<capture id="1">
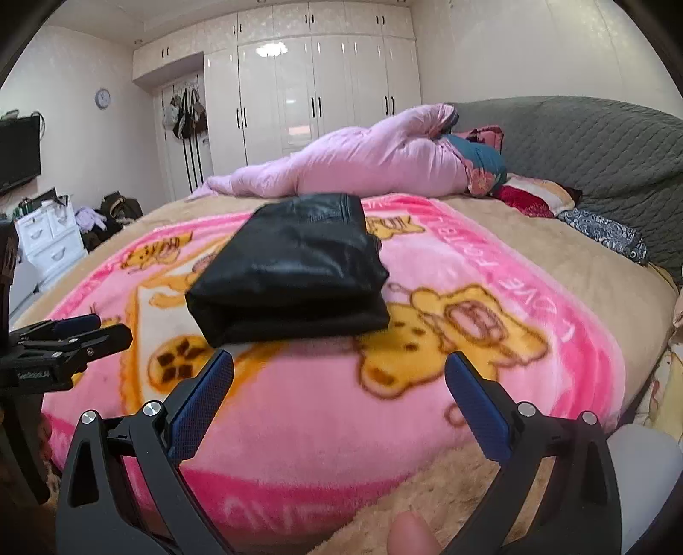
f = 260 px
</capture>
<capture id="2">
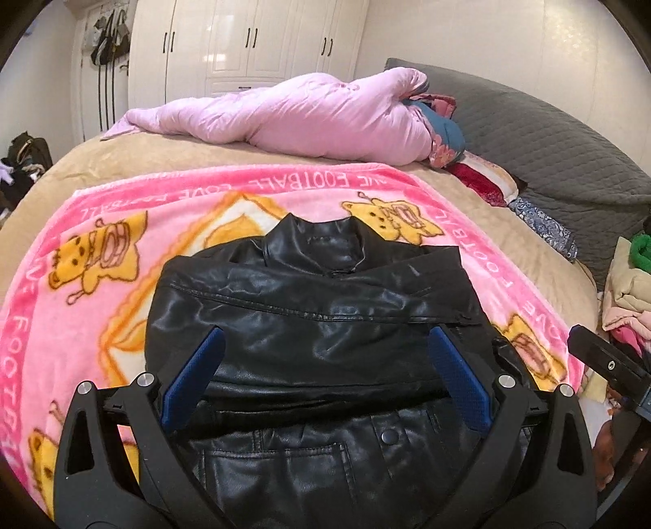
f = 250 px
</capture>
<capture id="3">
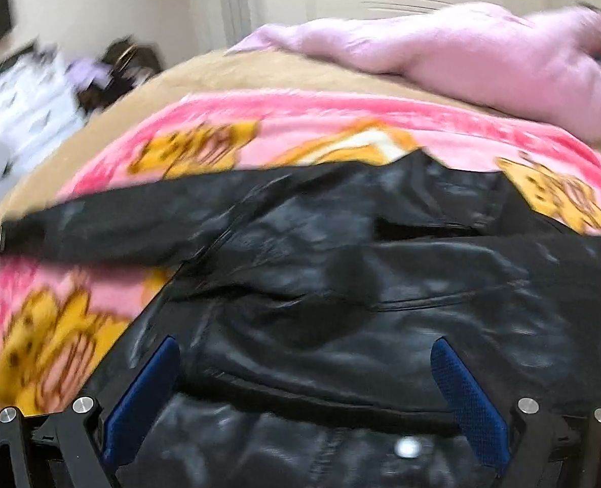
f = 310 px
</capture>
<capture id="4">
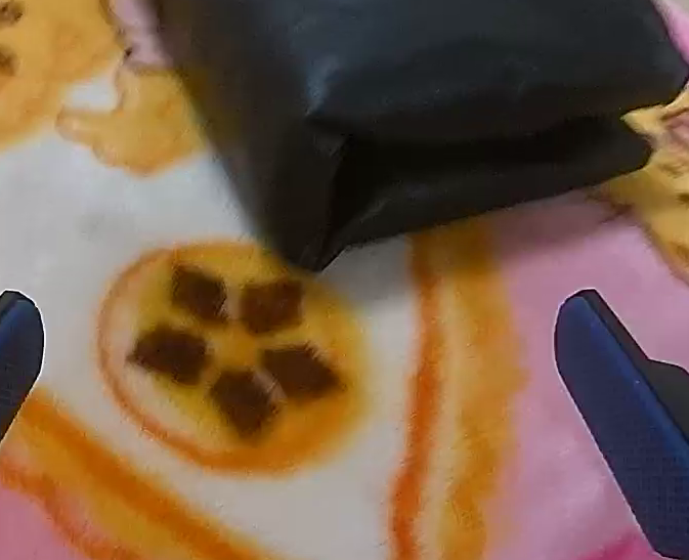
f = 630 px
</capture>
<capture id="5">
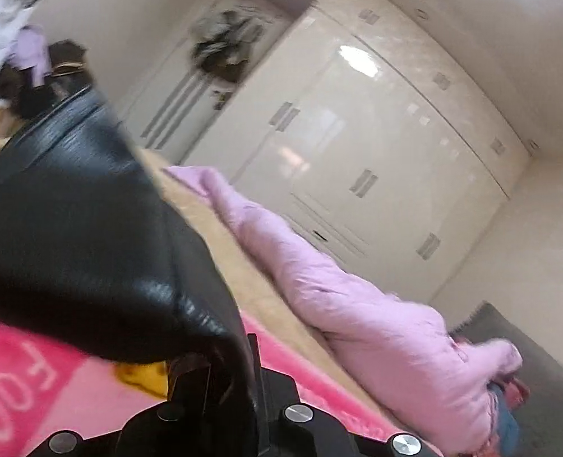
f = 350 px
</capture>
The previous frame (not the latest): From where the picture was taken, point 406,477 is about 0.193 metres away.
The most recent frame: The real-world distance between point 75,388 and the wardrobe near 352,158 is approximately 2.590 metres.
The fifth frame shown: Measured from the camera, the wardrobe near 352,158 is 2.640 metres away.
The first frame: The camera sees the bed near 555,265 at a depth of 0.398 metres.
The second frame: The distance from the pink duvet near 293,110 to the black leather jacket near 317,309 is 0.649 metres.
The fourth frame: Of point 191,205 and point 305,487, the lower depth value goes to point 305,487.
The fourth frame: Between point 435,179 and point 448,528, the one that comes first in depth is point 448,528.
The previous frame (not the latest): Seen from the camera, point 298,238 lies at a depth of 0.229 metres.
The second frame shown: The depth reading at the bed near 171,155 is 0.685 metres.
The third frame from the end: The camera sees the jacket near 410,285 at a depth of 0.235 metres.
